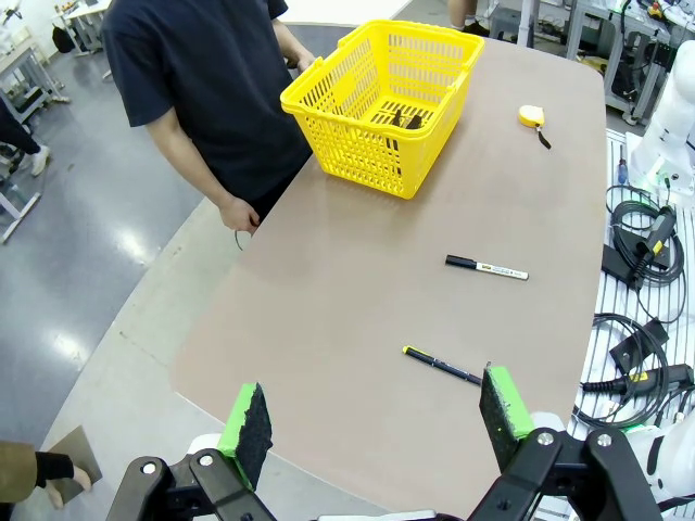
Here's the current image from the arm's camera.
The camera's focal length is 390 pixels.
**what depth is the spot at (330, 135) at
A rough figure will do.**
~24 in

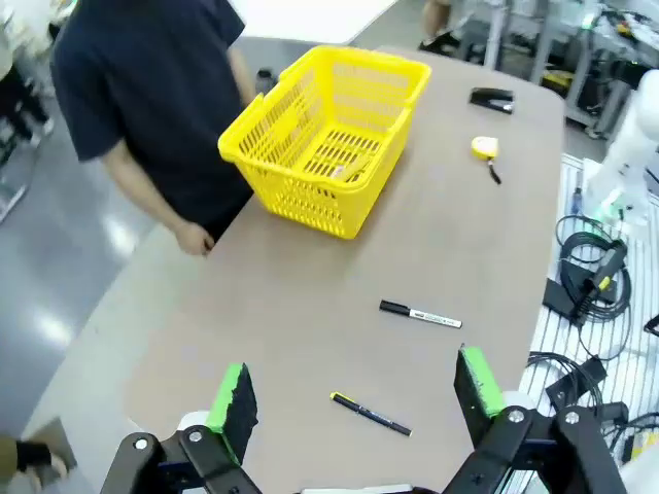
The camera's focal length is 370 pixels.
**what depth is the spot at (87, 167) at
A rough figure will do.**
~91 in

